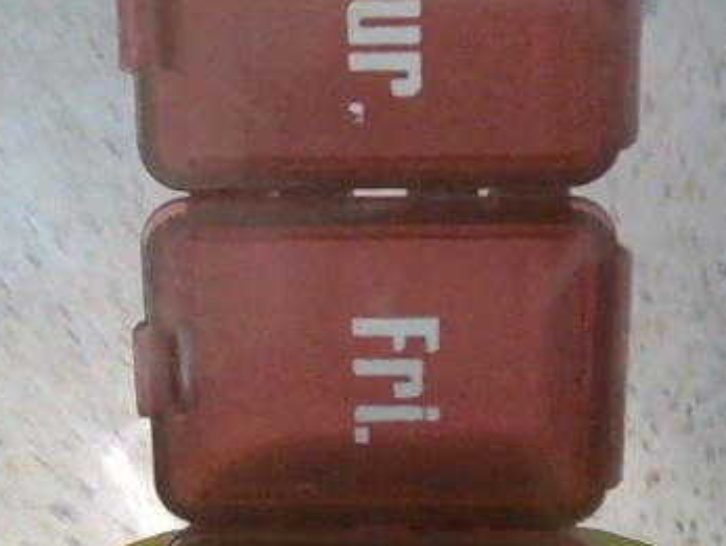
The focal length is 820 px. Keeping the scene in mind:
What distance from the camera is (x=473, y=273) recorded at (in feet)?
0.215

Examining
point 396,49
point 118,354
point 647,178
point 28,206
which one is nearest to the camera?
point 396,49

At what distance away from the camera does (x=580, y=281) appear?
65mm

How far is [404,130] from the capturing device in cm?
6.5

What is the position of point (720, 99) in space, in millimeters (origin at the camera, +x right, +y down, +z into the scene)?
(97, -47, 221)

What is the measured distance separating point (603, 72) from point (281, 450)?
4.1cm

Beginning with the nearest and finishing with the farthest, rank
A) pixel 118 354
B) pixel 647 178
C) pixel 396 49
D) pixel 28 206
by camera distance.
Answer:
pixel 396 49 < pixel 647 178 < pixel 118 354 < pixel 28 206

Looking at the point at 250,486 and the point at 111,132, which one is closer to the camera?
the point at 250,486

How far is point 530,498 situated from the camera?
6.9cm

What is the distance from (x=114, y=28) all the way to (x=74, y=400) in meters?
0.126

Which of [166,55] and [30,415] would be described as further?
[30,415]

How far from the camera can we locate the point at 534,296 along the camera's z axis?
66 mm

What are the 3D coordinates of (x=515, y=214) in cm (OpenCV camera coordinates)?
(1.2, -0.5, 6.6)

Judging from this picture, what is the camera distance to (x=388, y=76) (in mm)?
64

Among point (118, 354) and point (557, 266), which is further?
point (118, 354)

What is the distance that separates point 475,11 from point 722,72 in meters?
0.186

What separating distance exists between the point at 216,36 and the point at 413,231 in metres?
0.022

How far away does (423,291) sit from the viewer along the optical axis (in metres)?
0.066

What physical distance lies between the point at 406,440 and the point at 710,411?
6.37 inches

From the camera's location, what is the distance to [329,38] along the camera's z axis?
0.064m

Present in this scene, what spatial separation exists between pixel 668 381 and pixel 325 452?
163mm

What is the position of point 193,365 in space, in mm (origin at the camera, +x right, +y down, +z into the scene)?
(-14, 8, 69)

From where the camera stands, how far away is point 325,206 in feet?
0.219
